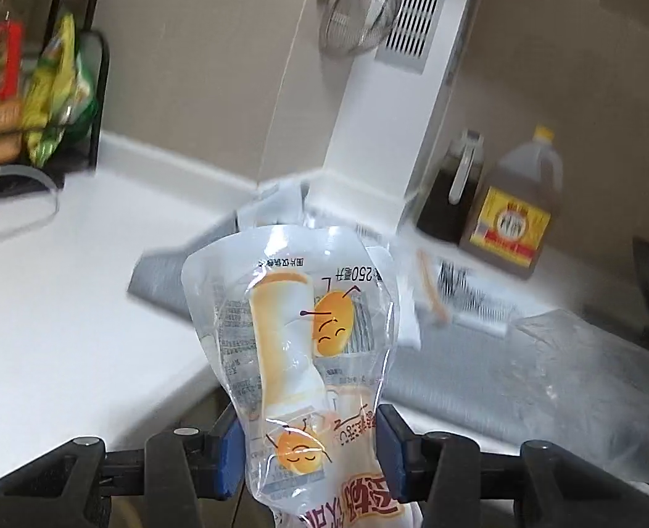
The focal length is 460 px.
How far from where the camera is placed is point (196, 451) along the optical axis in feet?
0.300

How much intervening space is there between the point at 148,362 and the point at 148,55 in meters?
0.483

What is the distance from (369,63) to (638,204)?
0.566 m

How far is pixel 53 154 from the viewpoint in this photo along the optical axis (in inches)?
23.20

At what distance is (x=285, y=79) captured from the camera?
54.2 cm

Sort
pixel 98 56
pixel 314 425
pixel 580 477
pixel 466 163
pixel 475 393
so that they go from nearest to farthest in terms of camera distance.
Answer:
pixel 580 477 → pixel 314 425 → pixel 475 393 → pixel 98 56 → pixel 466 163

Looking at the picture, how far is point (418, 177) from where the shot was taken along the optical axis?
788mm

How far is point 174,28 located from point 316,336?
60.0 cm

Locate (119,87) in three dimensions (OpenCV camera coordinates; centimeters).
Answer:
(-31.5, -28.0, 62.4)

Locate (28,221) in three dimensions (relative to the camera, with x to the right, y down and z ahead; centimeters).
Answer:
(-35.4, -5.8, 46.6)

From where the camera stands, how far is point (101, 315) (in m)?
0.357

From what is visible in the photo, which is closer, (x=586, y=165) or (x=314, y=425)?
(x=314, y=425)

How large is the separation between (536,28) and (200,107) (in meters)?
0.615

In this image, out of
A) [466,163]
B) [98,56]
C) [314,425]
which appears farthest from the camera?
[466,163]

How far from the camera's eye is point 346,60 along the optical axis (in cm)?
68.1

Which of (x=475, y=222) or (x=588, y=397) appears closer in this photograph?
(x=588, y=397)

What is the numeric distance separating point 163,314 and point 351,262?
29.4cm

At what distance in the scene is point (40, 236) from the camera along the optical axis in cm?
44.4

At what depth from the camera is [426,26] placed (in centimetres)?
65.1

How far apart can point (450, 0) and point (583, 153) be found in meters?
0.370

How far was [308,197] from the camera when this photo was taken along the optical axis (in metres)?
0.750

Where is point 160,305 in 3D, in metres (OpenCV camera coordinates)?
(-0.140, 0.034, 0.371)
